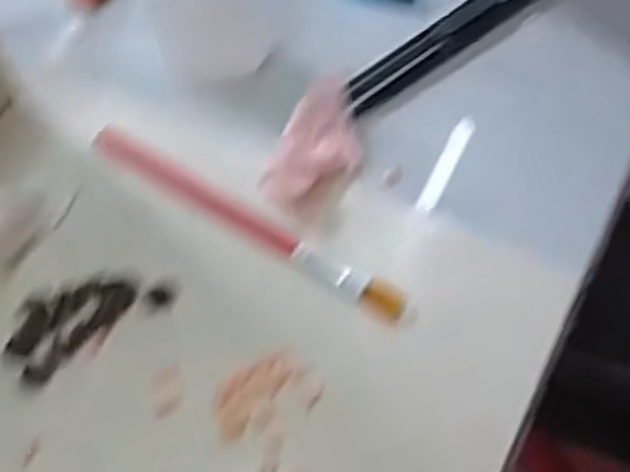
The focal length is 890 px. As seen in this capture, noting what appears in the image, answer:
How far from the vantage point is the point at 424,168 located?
35.2cm

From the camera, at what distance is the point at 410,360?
31.3 centimetres

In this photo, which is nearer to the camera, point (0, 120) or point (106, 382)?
point (106, 382)

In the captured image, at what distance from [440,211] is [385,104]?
5.4cm

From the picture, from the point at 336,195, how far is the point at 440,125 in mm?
53

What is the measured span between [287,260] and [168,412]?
2.73 inches

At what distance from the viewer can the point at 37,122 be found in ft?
1.24

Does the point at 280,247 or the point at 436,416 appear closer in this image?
the point at 436,416

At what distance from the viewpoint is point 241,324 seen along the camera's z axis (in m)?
0.33

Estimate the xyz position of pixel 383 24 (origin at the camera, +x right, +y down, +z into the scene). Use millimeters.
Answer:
(30, -92, 384)

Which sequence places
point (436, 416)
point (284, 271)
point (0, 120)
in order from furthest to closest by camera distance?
point (0, 120), point (284, 271), point (436, 416)

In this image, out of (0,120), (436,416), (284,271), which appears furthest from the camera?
(0,120)

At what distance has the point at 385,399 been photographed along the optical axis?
0.31 meters

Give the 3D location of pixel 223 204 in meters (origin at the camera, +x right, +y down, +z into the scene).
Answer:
(-0.036, -0.012, 0.351)

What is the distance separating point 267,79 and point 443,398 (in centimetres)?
15.5

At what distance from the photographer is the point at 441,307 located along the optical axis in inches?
12.67

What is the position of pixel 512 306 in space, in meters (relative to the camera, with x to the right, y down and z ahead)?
(0.071, 0.025, 0.319)

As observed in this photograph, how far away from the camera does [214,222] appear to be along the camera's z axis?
0.35 metres

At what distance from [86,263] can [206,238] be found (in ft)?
0.15

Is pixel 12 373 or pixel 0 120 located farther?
pixel 0 120

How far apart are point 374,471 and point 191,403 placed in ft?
0.22

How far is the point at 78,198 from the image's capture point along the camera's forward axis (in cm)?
35.9

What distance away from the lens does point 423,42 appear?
1.243 ft
